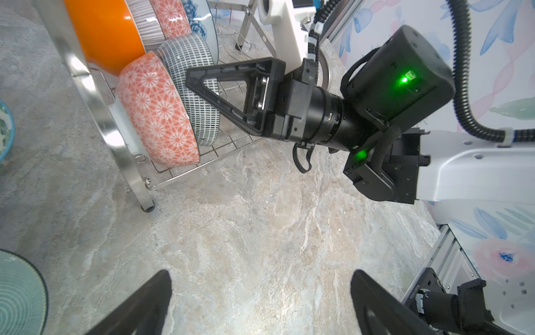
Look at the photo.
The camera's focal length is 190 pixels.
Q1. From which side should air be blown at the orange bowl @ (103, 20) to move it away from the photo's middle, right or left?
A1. right

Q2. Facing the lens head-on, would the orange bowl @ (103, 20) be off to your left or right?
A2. right

